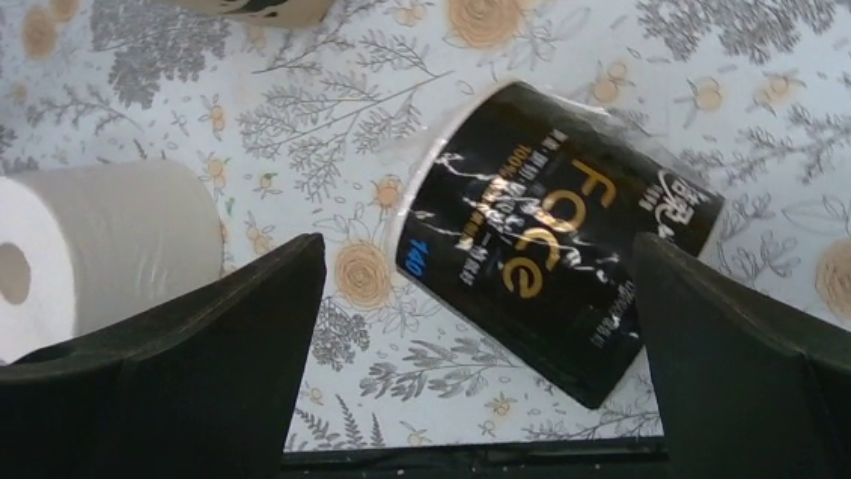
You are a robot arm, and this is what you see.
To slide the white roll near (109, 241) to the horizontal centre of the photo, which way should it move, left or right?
right

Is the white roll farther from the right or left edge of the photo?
right

